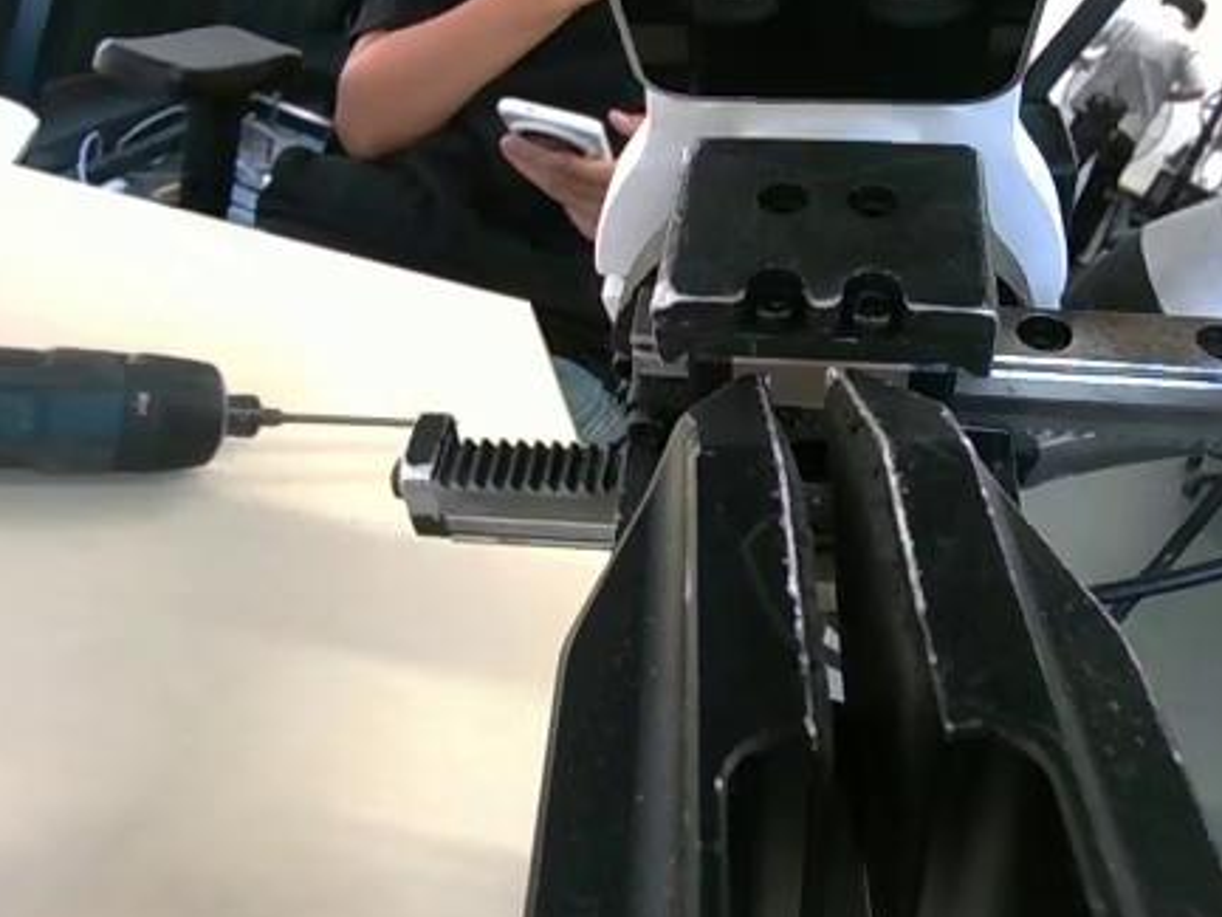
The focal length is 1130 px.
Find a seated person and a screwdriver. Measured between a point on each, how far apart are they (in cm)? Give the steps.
Seated person: pixel (472, 38), depth ≈ 92.3 cm
Screwdriver: pixel (21, 407), depth ≈ 32.0 cm
Gap in the image plane ≈ 26.0 cm
Depth gap = 92.3 − 32.0 = 60.3 cm
Distance = √(gap in the image plane² + depth gap²) = √(26.0² + 60.3²) = 65.7 cm
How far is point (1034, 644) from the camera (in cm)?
6.3
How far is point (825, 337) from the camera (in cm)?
11.5
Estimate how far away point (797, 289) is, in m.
0.12
